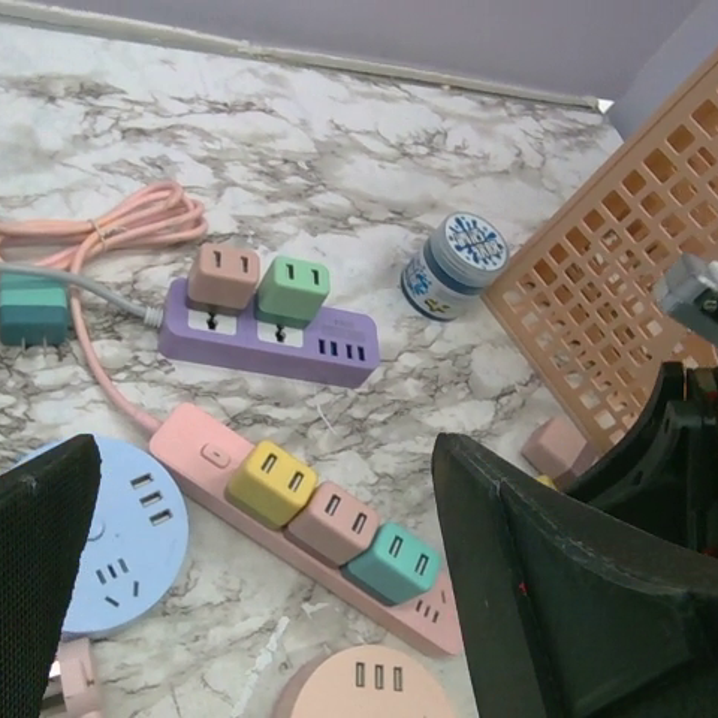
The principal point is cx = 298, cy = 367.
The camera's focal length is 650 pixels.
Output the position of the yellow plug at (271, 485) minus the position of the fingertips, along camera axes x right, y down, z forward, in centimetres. (-0.7, 4.6, 20.4)
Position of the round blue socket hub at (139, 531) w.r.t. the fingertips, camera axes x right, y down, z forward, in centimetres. (-8.0, 7.3, 21.0)
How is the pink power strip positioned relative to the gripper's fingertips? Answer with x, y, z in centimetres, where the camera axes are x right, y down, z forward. (-5.2, 3.2, 24.9)
